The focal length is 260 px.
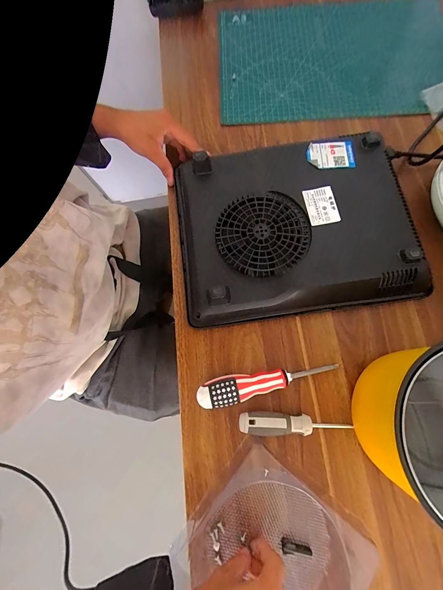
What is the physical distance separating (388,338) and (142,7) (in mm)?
793

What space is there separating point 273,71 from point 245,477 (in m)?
0.698

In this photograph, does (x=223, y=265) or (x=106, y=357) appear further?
(x=106, y=357)

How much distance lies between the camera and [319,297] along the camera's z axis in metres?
0.342

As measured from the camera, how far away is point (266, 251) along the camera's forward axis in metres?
0.342

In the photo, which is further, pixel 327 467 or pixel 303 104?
pixel 303 104

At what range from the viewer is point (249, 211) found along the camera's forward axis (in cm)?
36.0

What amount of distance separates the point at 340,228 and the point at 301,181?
0.086 meters

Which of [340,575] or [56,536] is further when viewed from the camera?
[56,536]

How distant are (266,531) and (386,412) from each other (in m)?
0.196

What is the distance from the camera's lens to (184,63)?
549 millimetres

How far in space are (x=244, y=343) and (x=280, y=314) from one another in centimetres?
6.5

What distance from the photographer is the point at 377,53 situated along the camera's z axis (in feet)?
1.622

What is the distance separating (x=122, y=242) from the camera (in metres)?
0.551

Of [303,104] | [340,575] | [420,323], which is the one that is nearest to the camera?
[340,575]

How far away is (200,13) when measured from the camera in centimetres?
57.1

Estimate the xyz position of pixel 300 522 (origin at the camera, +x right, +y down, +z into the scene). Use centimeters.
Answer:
(9.3, 26.7, 30.9)

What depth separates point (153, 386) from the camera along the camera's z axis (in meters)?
0.513

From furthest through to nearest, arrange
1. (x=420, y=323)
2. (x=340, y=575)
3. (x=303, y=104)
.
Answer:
1. (x=303, y=104)
2. (x=420, y=323)
3. (x=340, y=575)

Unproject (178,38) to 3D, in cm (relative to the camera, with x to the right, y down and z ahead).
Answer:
(-9.5, -56.5, 57.7)

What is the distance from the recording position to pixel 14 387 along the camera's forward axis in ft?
0.968

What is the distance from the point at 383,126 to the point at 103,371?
658 mm

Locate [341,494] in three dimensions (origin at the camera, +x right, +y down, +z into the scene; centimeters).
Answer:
(14.5, 23.9, 31.4)
